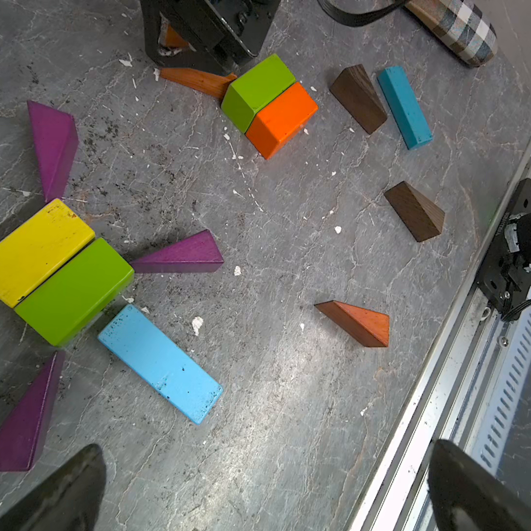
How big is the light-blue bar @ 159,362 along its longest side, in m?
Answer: 0.085 m
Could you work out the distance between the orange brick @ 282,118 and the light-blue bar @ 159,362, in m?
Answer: 0.207 m
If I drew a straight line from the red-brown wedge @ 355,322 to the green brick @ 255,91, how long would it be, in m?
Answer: 0.197 m
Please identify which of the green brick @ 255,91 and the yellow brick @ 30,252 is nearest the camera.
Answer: the yellow brick
